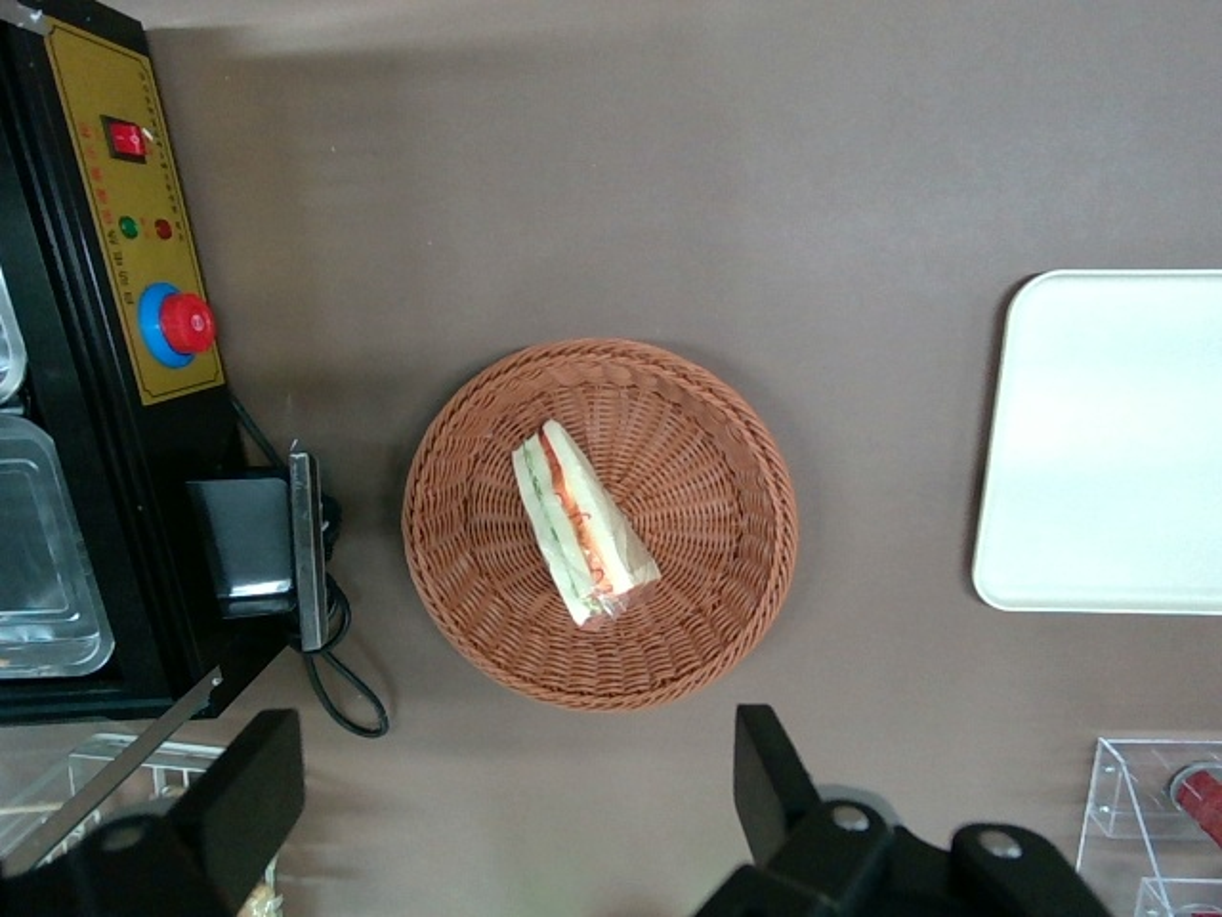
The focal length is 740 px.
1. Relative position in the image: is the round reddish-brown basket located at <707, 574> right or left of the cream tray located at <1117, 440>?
left
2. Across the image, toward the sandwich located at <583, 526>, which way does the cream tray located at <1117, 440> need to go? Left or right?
left
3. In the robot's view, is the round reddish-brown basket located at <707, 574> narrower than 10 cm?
No.
